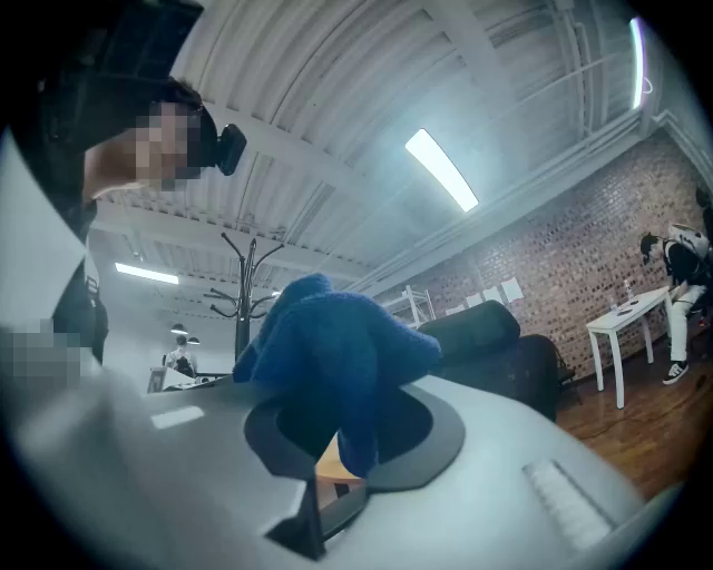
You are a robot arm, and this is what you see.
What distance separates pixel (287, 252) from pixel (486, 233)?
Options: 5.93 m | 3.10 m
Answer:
3.10 m
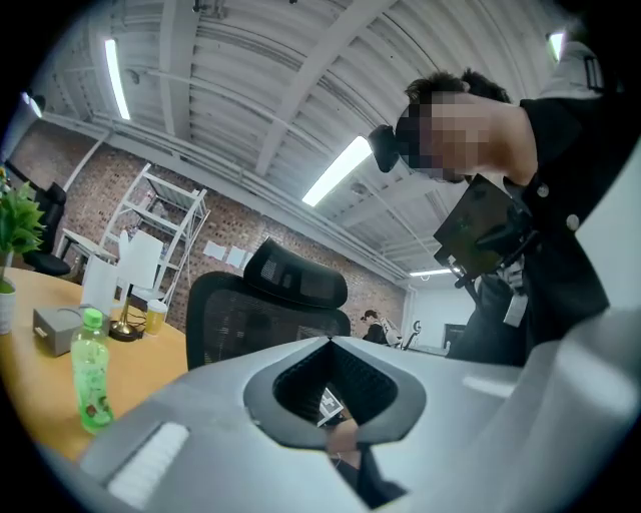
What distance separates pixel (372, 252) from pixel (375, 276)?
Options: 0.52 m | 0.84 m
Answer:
0.84 m
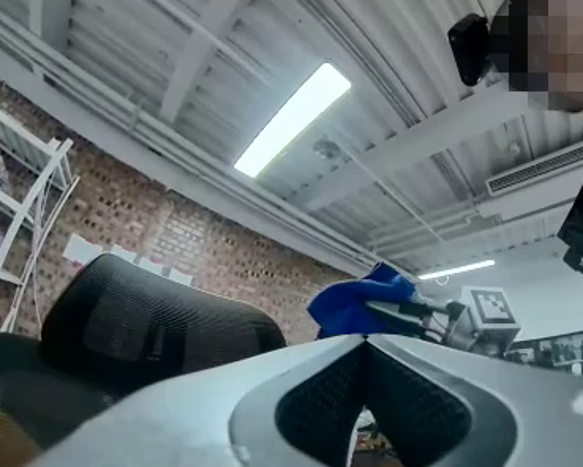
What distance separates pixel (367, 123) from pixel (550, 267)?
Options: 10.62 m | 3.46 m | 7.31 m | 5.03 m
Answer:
3.46 m
